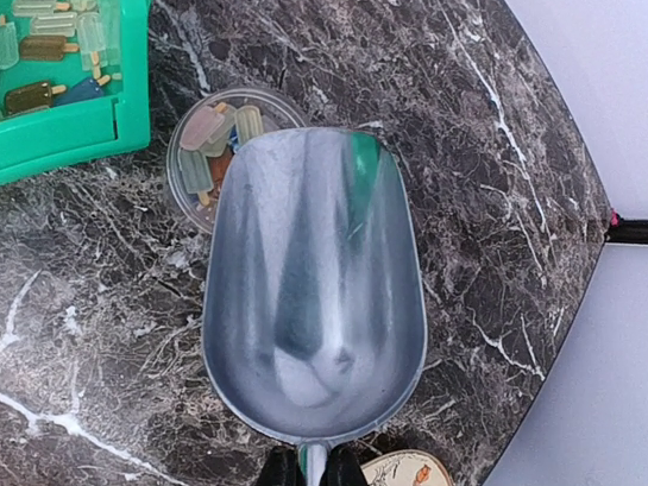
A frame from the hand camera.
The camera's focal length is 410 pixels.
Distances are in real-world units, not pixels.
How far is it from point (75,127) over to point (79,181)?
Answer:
82 mm
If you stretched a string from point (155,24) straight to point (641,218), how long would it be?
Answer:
715 mm
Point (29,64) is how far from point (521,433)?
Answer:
630 mm
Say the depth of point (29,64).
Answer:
162 mm
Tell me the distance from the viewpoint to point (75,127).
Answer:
145 mm
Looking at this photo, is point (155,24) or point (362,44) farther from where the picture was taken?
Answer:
Point (362,44)
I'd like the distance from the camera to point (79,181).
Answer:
214 mm
